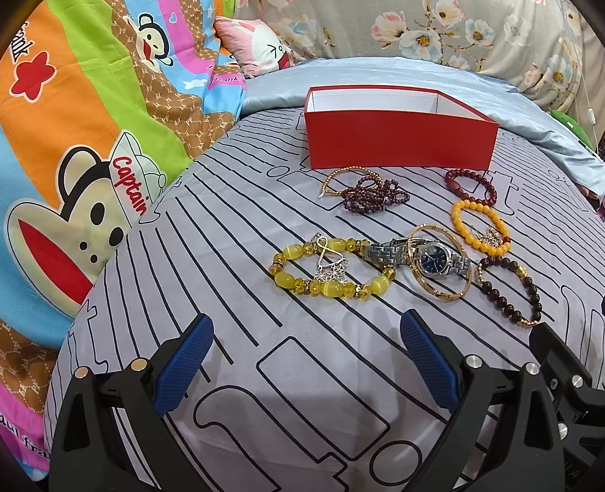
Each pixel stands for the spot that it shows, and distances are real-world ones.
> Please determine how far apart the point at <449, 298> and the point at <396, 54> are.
125.9 centimeters
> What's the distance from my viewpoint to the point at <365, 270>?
15.7 centimeters
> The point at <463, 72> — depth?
73.2 centimeters
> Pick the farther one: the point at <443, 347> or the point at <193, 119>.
The point at <193, 119>
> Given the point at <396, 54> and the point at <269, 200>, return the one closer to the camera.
The point at <269, 200>
